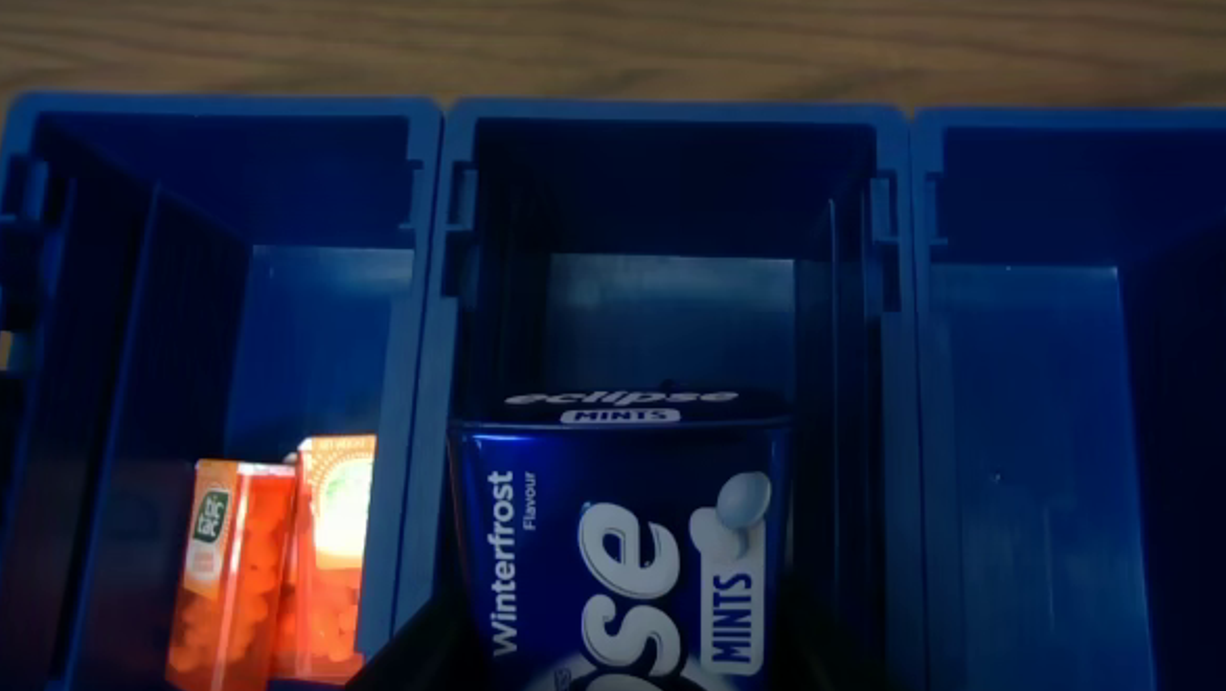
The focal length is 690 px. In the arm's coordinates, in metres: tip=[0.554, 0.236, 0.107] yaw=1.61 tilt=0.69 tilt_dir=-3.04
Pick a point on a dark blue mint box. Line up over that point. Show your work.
Dark blue mint box: pixel (616, 585)
Where the gripper would land: (645, 570)
Gap right in the image ≈ -0.002 m
Gap up in the image ≈ 0.001 m
Image right, in the arm's axes = (cos(yaw), sin(yaw)) = (cos(1.61), sin(1.61)) = (-0.039, 0.999)
Image up, in the arm's axes = (-sin(yaw), cos(yaw)) = (-0.999, -0.039)
Move = gap right × image right + gap up × image up = -0.002 × (-0.039, 0.999) + 0.001 × (-0.999, -0.039) = (-0.001, -0.002) m
Target = tip + move = (0.554, 0.236) + (-0.001, -0.002) = (0.553, 0.234) m
Length of the move = √((-0.001)² + (-0.002)²) = 0.002 m
Lined up before the move (within 0.02 m)? 0.002 < 0.02, so yes
